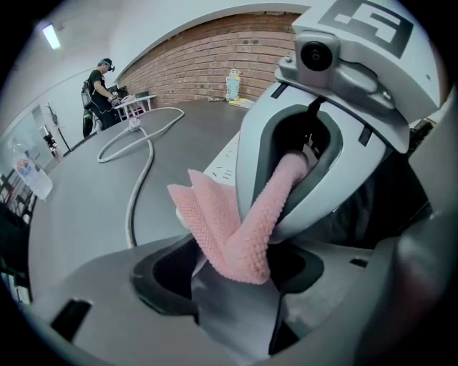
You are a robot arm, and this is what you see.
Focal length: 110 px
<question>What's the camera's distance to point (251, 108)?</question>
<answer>9.2 cm</answer>
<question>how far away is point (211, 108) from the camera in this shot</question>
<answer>46.5 cm</answer>
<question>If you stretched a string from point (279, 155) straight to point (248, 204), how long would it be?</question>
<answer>5.5 cm</answer>
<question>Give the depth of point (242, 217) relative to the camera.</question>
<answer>8.8 cm</answer>
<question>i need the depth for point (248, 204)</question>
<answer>8.5 cm</answer>
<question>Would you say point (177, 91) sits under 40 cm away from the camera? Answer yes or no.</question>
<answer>no</answer>
